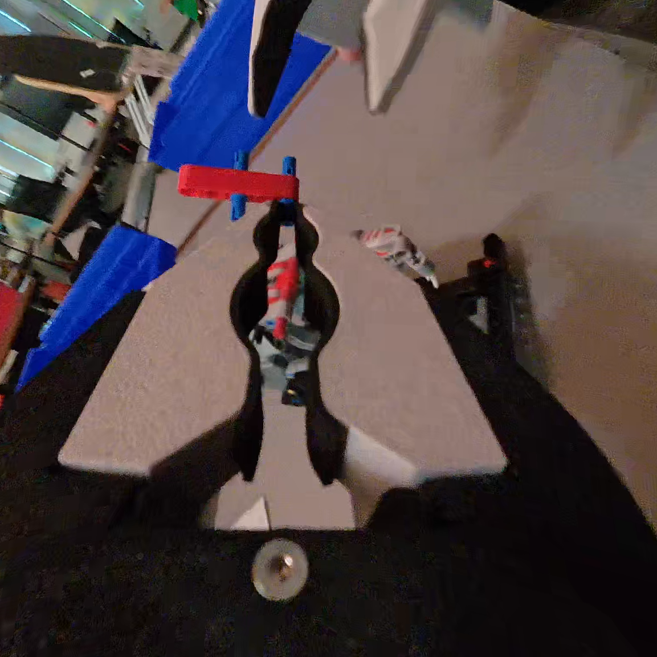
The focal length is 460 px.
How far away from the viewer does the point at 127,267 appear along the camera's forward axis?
0.561 metres

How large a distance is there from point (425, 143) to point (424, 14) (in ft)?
0.641

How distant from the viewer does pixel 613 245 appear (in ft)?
0.659

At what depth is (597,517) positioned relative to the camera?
0.067 m

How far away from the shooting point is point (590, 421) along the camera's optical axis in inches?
7.47

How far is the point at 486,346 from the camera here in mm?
89

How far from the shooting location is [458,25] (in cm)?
32.3

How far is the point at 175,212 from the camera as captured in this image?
702 millimetres

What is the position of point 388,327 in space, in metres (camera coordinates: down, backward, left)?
(-0.002, -0.090, -0.011)

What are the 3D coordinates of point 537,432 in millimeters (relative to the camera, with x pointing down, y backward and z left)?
(14, -76, -31)

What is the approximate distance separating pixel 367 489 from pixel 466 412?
1.9 cm

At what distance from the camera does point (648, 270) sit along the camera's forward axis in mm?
189

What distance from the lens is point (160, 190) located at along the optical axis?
842mm

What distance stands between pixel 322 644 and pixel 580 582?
0.031m

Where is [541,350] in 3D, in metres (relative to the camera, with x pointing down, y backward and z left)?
(0.006, -0.210, -0.089)
